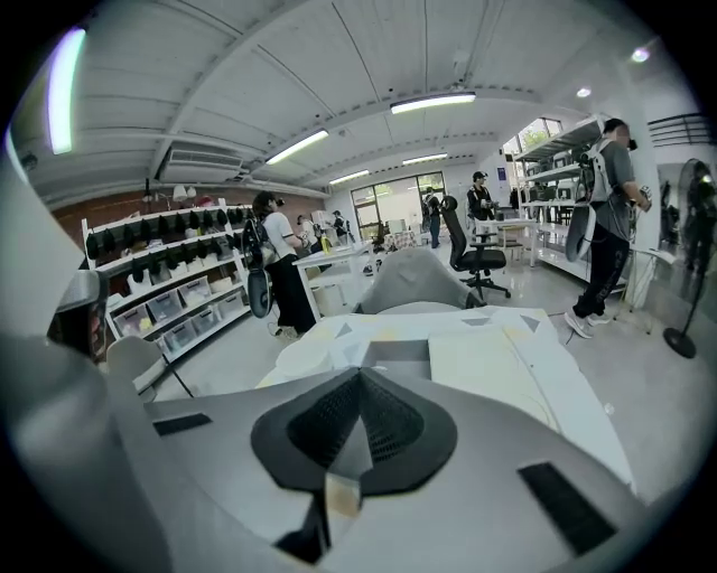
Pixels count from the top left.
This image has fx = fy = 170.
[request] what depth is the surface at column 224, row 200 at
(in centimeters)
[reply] 217.3 centimeters.
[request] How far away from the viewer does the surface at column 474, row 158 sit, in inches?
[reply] 159.9 inches.
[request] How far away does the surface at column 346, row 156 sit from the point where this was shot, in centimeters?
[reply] 379.1 centimeters.
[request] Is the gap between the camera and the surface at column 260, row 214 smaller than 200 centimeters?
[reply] Yep.
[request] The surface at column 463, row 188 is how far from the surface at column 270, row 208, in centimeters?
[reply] 558.2 centimeters.
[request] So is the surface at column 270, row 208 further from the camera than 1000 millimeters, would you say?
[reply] Yep.
